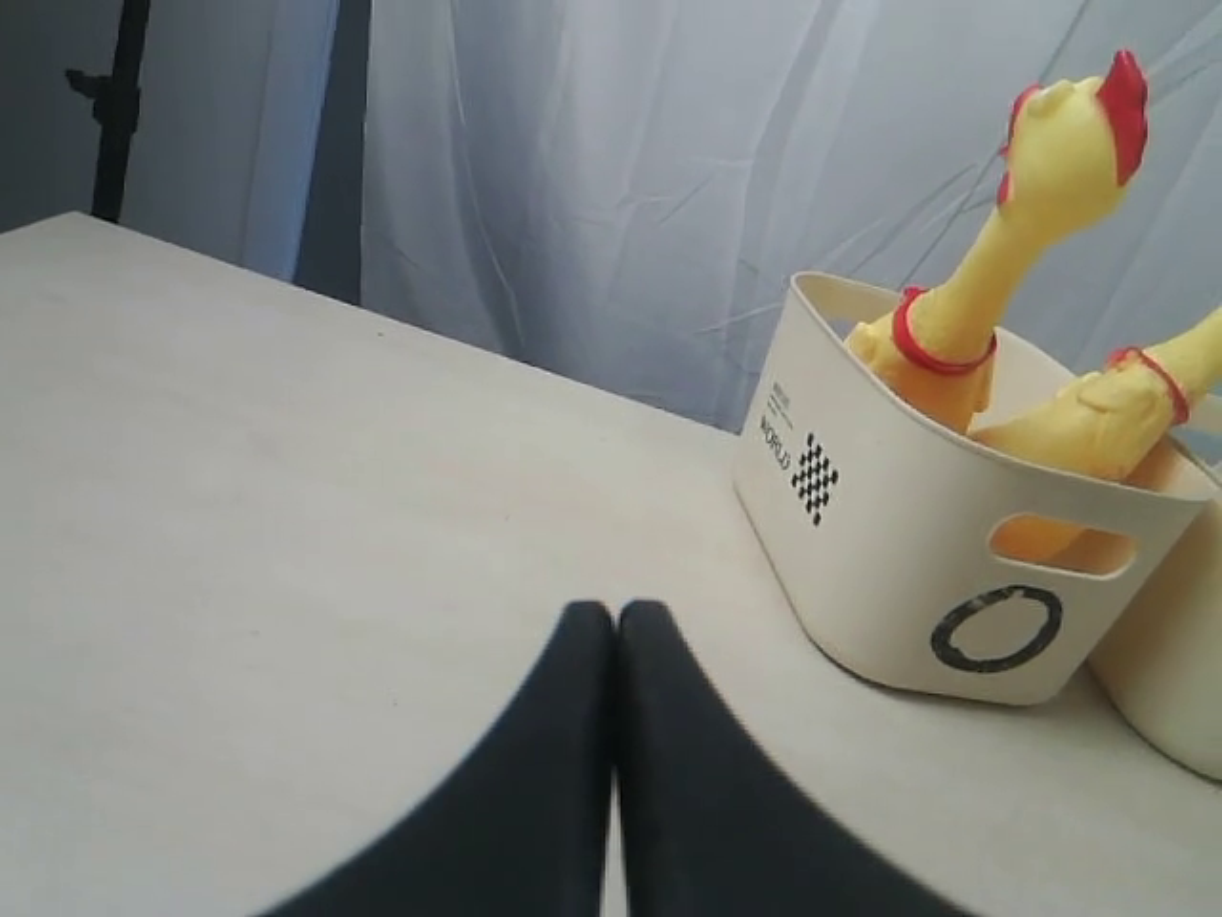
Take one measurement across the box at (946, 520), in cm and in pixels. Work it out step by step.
True size ≈ 23.1 cm
Edge pixels: (748, 414), (1120, 614)
Size in the image = √((1120 - 748)² + (614 - 414)²) = 422 px
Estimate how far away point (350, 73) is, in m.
0.969
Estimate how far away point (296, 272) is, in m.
1.091
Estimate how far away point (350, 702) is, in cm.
36.7
